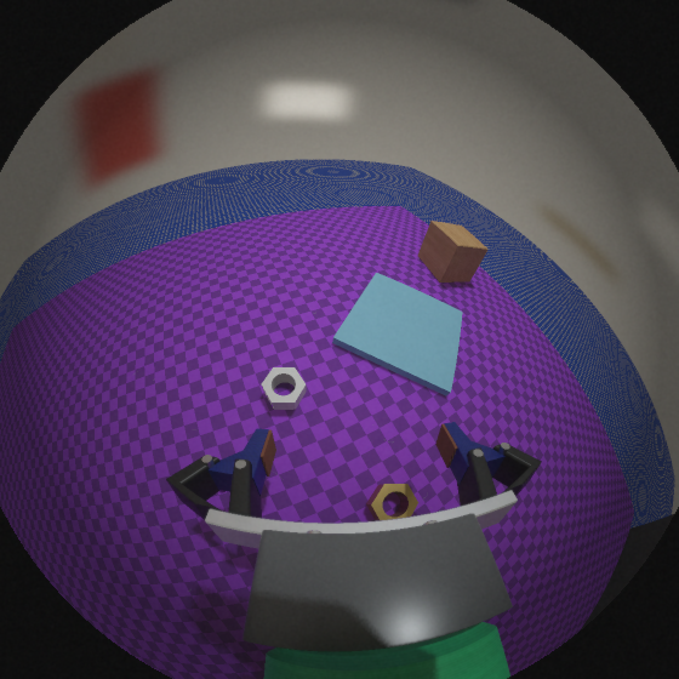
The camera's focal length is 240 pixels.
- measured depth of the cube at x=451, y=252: 233 mm
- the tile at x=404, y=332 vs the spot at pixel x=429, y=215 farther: the spot at pixel x=429, y=215
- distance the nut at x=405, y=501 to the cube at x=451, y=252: 245 mm
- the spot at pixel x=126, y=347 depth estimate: 157 mm
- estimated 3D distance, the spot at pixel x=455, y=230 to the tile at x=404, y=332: 163 mm
